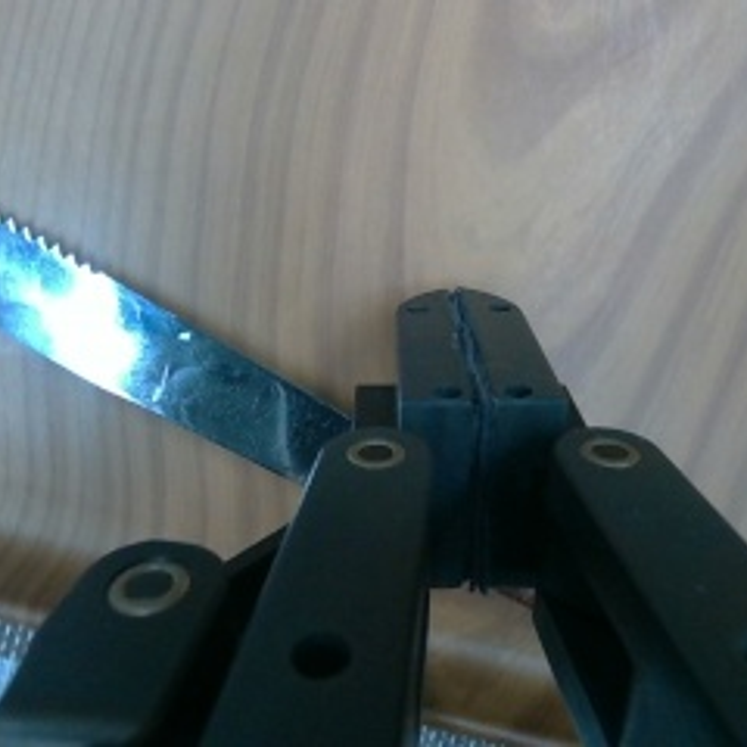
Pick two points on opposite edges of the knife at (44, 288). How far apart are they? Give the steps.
Real size ~ 1.5 cm
Edges: (16, 337), (65, 254)
Size in pixels = sqrt((65 - 16)**2 + (337 - 254)**2) = 96 px
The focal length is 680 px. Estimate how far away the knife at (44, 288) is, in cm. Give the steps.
Depth = focal length * real size / size in pixels = 680 * 1.5 / 96 = 10.6 cm
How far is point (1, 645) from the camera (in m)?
0.11
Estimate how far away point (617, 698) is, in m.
0.07
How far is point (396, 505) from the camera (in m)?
0.07
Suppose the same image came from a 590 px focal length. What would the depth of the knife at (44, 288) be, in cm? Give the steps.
Depth = focal length * real size / size in pixels = 590 * 1.5 / 96 = 9.2 cm
